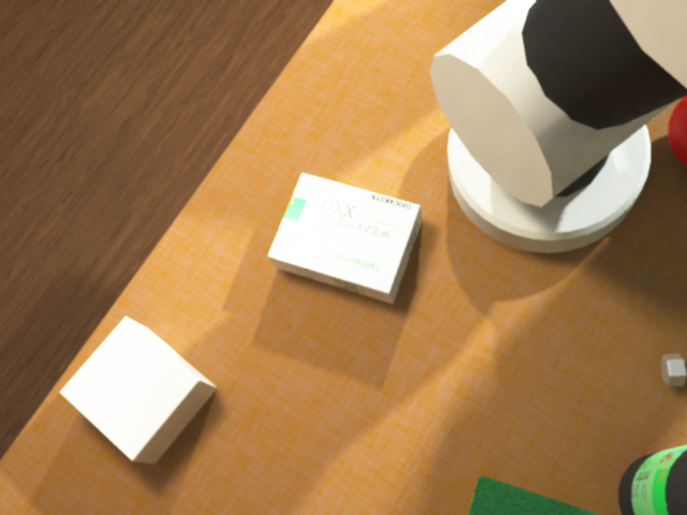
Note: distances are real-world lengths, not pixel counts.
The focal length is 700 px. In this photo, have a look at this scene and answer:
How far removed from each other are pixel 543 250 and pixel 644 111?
0.177 m

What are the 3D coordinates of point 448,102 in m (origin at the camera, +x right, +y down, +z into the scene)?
(0.066, -0.097, 0.437)

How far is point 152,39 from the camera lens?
168.2 cm

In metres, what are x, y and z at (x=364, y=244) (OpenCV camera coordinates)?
(0.015, -0.010, 0.505)

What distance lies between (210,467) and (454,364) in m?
0.187

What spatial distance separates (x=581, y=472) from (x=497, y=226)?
175 millimetres

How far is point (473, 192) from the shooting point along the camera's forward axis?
1.631ft

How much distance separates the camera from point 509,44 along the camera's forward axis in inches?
14.46

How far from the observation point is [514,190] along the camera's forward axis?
43.8 centimetres

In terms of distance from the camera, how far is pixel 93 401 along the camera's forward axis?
491 mm

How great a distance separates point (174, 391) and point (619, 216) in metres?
0.330

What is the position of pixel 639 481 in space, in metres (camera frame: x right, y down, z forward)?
(0.172, 0.130, 0.400)

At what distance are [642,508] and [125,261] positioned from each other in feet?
4.222

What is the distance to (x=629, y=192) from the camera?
1.569 ft

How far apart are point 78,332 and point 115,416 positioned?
105.7cm

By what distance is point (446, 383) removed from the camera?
0.492 meters

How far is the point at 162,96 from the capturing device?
162.5cm

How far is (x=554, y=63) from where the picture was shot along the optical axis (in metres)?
0.334
